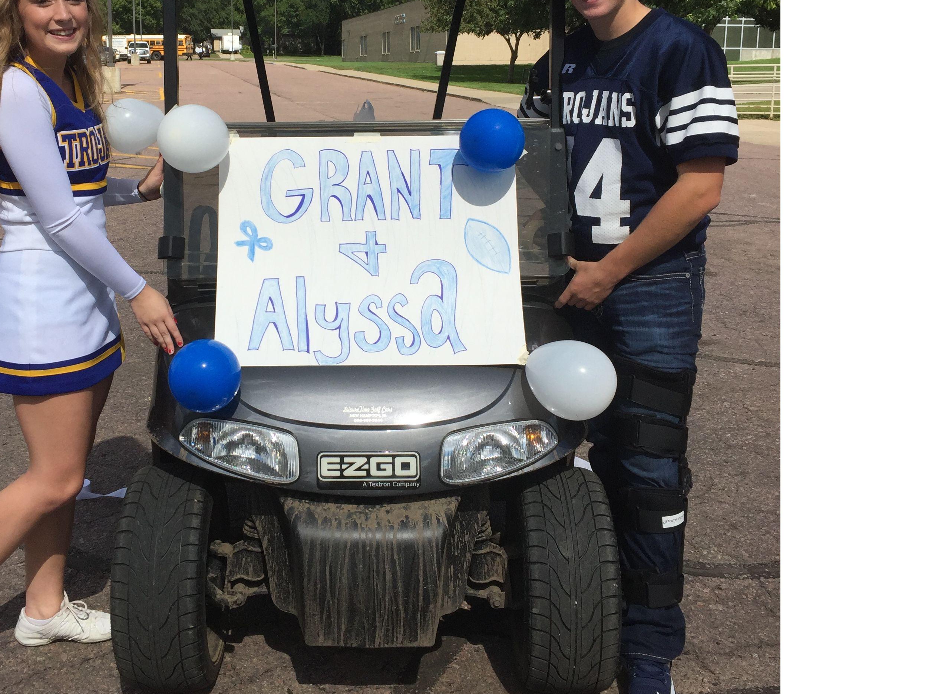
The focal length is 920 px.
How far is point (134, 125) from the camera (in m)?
2.662
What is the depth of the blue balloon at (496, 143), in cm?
231.6
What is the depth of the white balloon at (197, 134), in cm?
234.6
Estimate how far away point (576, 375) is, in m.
2.107
